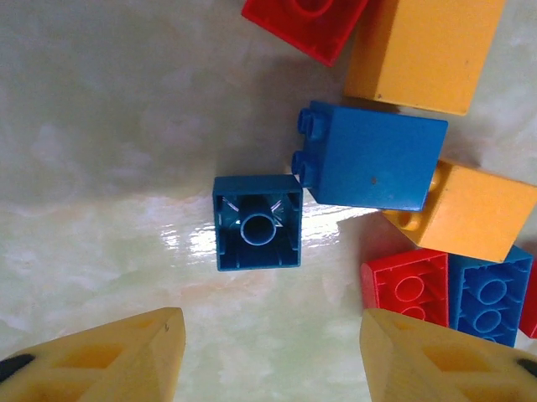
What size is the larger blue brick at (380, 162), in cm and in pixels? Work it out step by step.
True size: about 4.5 cm
Edges: (302, 150), (433, 170)
Size in pixels = sqrt((433 - 302)^2 + (170 - 150)^2) = 133 px
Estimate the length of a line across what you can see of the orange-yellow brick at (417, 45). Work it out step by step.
True size: about 4.1 cm
Edges: (357, 35), (485, 58)
Size in pixels = sqrt((485 - 357)^2 + (58 - 35)^2) = 130 px
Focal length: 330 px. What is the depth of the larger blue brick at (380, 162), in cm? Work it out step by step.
Depth = focal length * true size / size in pixels = 330 * 4.5 / 133 = 11.2 cm
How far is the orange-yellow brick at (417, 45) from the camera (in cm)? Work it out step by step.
Depth = focal length * true size / size in pixels = 330 * 4.1 / 130 = 10.4 cm
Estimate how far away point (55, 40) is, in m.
0.112
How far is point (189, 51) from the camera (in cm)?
11.7
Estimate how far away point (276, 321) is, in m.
0.163
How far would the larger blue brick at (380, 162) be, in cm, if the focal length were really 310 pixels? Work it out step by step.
Depth = focal length * true size / size in pixels = 310 * 4.5 / 133 = 10.5 cm
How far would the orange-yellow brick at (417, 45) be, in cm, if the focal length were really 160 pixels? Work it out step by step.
Depth = focal length * true size / size in pixels = 160 * 4.1 / 130 = 5.0 cm
